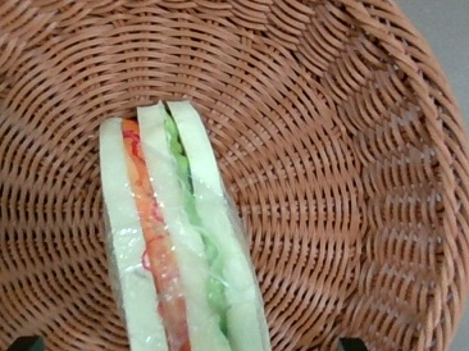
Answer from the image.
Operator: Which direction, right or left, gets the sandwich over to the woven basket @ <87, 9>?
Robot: left
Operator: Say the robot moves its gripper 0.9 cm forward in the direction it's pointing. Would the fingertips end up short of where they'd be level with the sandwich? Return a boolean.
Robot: true
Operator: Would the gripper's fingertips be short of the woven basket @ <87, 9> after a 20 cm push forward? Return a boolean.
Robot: false
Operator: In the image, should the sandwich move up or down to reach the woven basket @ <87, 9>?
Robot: up
